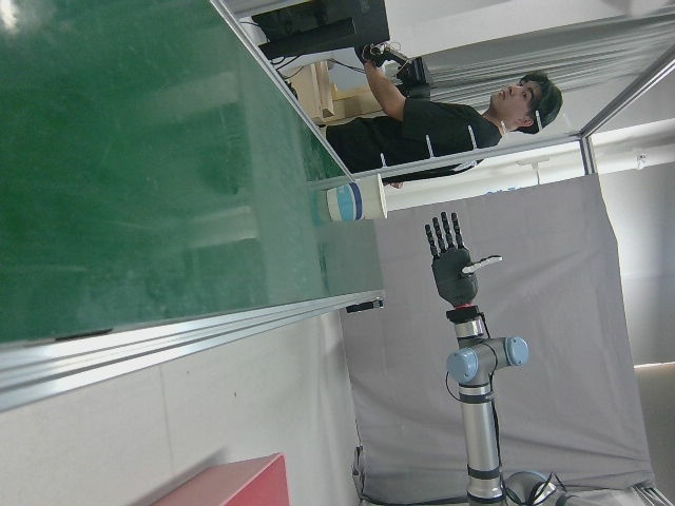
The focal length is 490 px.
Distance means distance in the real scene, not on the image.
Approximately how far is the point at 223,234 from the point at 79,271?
5.77 inches

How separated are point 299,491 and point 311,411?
21.0 cm

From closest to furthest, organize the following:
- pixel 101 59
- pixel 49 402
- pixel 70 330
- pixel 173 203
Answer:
1. pixel 70 330
2. pixel 101 59
3. pixel 173 203
4. pixel 49 402

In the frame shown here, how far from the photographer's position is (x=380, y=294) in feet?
4.317

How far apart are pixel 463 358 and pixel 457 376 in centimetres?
4.7

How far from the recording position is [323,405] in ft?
4.225

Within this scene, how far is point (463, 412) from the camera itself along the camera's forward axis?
1173 mm

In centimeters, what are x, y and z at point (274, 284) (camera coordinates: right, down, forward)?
(-5.7, 2.8, 43.0)

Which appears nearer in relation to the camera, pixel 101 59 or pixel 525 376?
pixel 101 59

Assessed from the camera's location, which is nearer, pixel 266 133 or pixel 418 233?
pixel 266 133

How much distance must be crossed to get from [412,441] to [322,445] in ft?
1.781

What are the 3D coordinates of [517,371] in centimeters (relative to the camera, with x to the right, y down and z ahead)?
(58.1, 38.8, 158.9)

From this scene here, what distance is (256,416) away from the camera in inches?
33.70

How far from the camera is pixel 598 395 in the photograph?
154.1cm

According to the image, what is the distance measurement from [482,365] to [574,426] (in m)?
0.629

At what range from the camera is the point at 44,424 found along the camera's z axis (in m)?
0.412

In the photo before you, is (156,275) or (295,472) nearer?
(156,275)

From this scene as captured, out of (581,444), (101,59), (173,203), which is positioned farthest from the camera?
(581,444)

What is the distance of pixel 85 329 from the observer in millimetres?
190

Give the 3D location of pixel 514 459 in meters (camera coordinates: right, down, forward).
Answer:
(0.568, 0.671, 1.581)

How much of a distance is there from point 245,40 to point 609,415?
1.599 meters

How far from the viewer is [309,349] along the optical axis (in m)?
1.246

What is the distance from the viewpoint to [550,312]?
1.575 m
